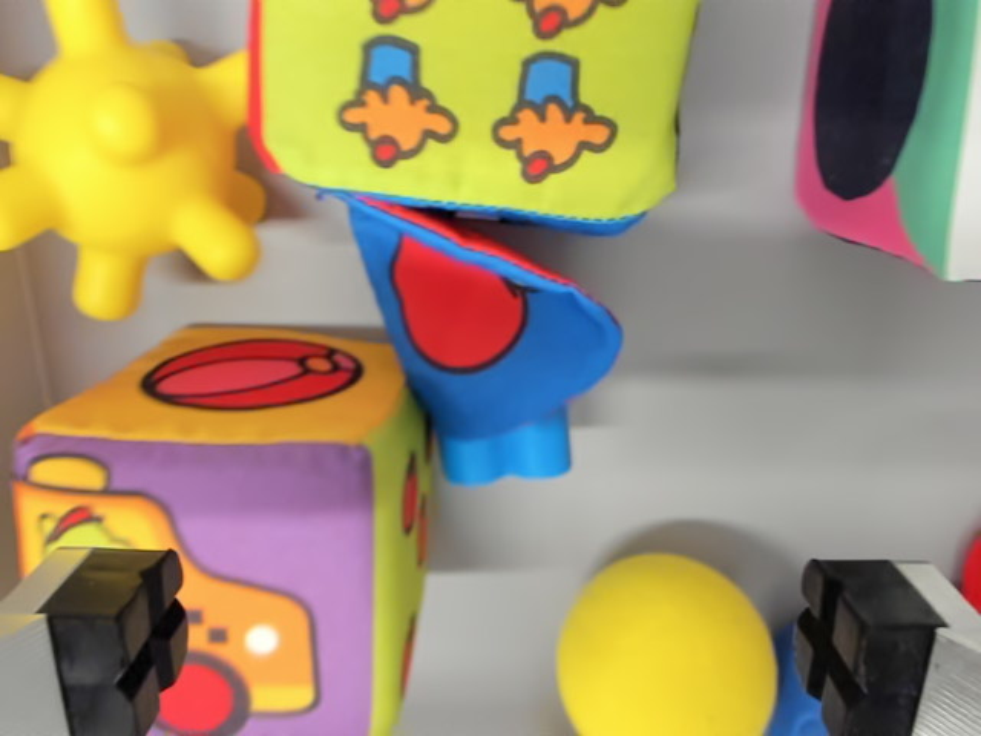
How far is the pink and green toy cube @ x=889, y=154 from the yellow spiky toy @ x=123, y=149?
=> 15.4cm
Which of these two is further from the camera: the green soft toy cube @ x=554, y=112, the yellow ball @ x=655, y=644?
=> the yellow ball
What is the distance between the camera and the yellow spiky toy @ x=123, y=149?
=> 15.6cm
